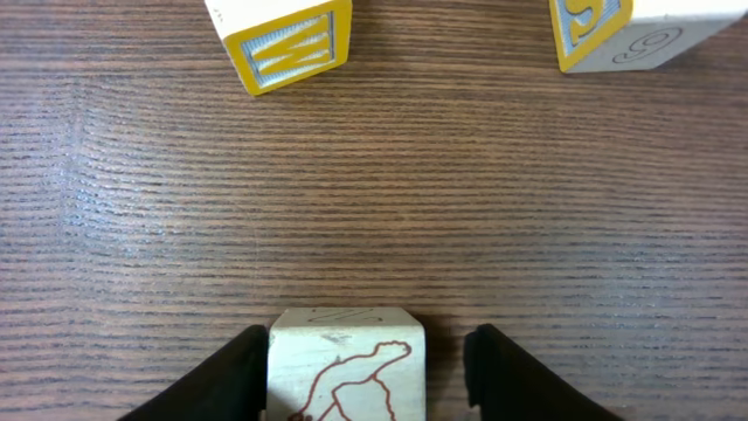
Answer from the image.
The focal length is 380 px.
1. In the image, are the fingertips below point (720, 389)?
no
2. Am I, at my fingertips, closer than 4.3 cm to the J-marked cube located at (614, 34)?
no
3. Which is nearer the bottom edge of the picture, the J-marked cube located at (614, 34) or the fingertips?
the fingertips
